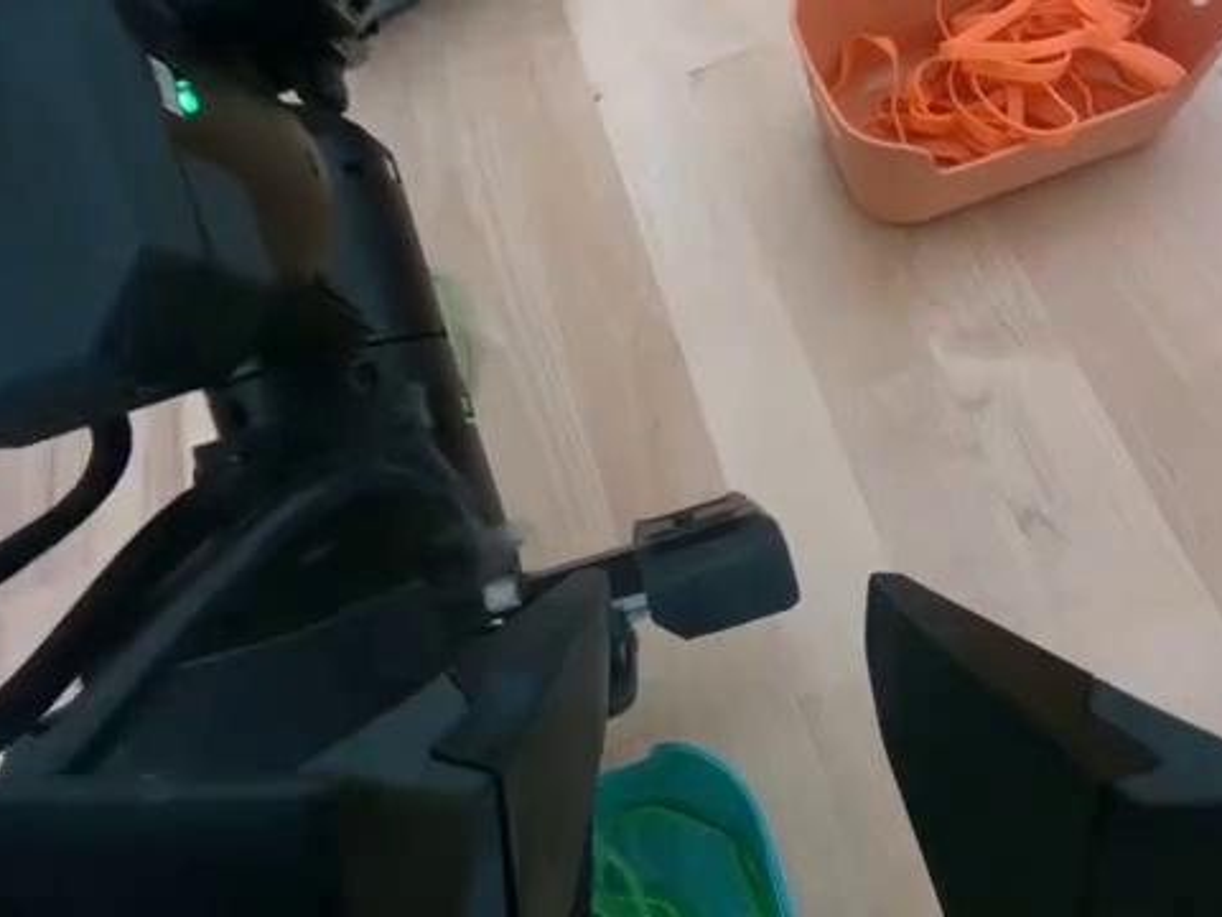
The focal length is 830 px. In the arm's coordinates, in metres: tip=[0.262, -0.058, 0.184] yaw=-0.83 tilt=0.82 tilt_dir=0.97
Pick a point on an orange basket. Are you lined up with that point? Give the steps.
Orange basket: at (910, 189)
Going straight down, the gripper lands at: (833, 750)
Gap right in the picture: about 0.047 m
Gap up in the picture: about 0.201 m
Picture right, in the arm's axes = (cos(yaw), sin(yaw)) = (cos(-0.83), sin(-0.83)) = (0.675, -0.738)
Picture up, in the arm's axes = (-sin(yaw), cos(yaw)) = (0.738, 0.675)
Move = gap right * picture right + gap up * picture up = 0.047 * (0.675, -0.738) + 0.201 * (0.738, 0.675) = (0.180, 0.101) m
New position = tip + move = (0.262, -0.058) + (0.180, 0.101) = (0.442, 0.043) m
Distance to move = sqrt(0.180^2 + 0.101^2) = 0.206 m
Lined up (within 0.02 m)? 0.206 >= 0.02, so no
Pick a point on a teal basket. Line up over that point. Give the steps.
Teal basket: at (691, 864)
Going straight down, the gripper lands at: (833, 750)
Gap right in the picture: about -0.048 m
Gap up in the picture: about -0.035 m
Picture right, in the arm's axes = (cos(yaw), sin(yaw)) = (cos(-0.83), sin(-0.83)) = (0.675, -0.738)
Picture up, in the arm's axes = (-sin(yaw), cos(yaw)) = (0.738, 0.675)
Move = gap right * picture right + gap up * picture up = -0.048 * (0.675, -0.738) + (-0.035) * (0.738, 0.675) = (-0.058, 0.012) m
New position = tip + move = (0.262, -0.058) + (-0.058, 0.012) = (0.204, -0.046) m
Distance to move = sqrt((-0.058)^2 + 0.012^2) = 0.059 m
Lined up before the move (within 0.02 m)? 0.059 >= 0.02, so no
